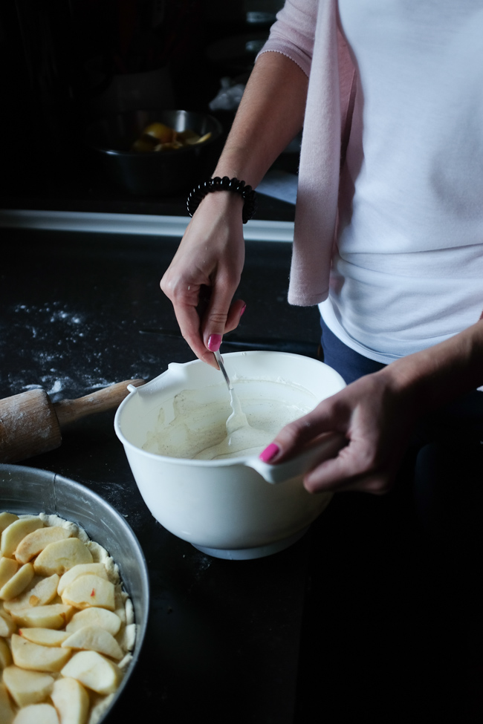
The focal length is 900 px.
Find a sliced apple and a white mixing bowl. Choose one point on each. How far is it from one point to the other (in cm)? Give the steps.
Sliced apple: pixel (44, 616), depth ≈ 84.8 cm
White mixing bowl: pixel (224, 483), depth ≈ 80.4 cm
Gap across the image ≈ 21.6 cm
Depth gap = 84.8 - 80.4 = 4.4 cm
Straight-line distance = √(gap across the image² + depth gap²) = √(21.6² + 4.4²) = 22.0 cm
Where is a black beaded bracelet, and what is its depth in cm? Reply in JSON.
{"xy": [224, 187], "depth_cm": 100.9}
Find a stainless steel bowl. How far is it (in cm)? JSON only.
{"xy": [152, 162], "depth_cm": 164.6}
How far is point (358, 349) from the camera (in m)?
1.157
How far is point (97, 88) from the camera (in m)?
1.844
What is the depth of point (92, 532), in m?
0.935
